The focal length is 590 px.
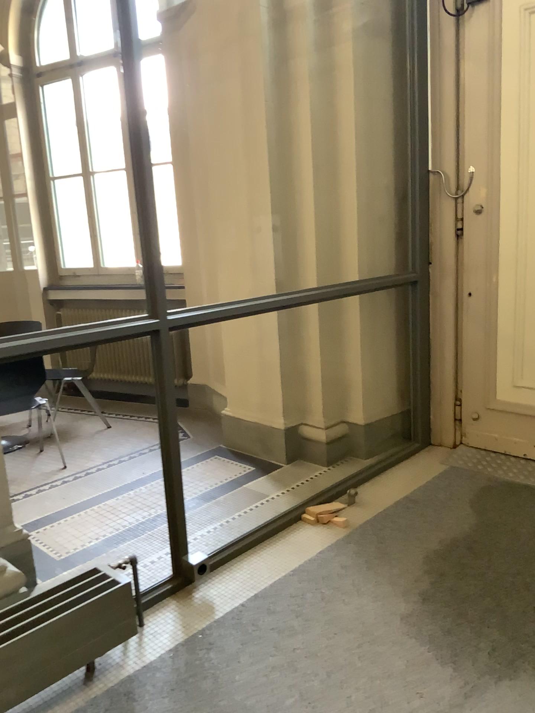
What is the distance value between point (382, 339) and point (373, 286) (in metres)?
0.57

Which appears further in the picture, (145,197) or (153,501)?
(153,501)

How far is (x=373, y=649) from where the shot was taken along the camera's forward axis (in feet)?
6.84

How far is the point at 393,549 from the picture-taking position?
8.93ft

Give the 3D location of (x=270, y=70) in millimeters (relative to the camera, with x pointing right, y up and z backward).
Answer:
(10, 1674, -3496)

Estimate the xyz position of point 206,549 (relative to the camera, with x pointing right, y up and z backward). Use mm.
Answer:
(-282, -878, -2688)

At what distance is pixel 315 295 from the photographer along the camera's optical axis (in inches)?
118

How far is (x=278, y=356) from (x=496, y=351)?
4.33ft

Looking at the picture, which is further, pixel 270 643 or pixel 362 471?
pixel 362 471

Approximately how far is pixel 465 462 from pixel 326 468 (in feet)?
2.80

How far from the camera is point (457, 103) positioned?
3486mm

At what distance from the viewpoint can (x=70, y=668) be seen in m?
1.94

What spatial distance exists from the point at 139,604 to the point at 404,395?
7.77 feet

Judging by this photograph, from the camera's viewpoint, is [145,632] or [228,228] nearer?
[145,632]

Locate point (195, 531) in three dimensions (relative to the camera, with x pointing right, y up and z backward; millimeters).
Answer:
(-364, -880, -2945)

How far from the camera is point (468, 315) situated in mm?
3689

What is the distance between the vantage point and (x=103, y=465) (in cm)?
397

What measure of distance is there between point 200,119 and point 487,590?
366 cm

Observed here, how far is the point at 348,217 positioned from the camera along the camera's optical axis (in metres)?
3.62

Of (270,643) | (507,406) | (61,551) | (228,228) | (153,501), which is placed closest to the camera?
(270,643)

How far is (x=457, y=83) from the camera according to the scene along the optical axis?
3465 millimetres

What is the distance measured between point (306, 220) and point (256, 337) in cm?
80

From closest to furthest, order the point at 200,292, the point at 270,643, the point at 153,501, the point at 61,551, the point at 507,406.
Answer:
the point at 270,643, the point at 61,551, the point at 153,501, the point at 507,406, the point at 200,292
